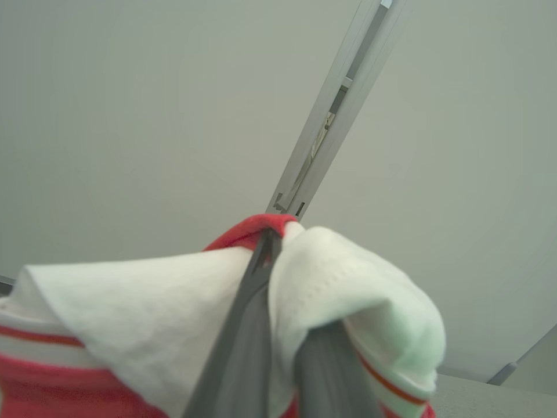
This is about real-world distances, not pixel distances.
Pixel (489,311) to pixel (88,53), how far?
1.174 m
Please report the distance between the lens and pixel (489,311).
0.845 m
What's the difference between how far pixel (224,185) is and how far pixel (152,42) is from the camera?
0.125 m
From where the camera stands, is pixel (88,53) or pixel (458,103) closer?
pixel (88,53)
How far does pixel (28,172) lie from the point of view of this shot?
0.536 m
